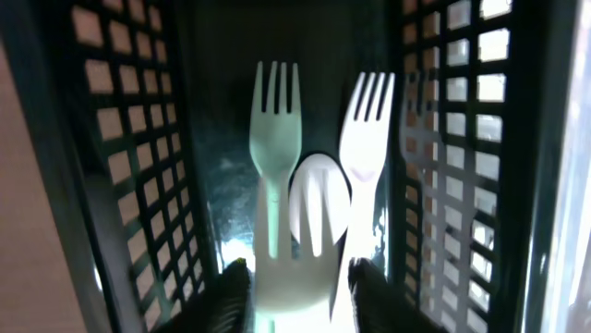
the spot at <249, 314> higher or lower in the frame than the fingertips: lower
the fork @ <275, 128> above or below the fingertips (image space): above
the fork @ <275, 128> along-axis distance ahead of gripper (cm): 6
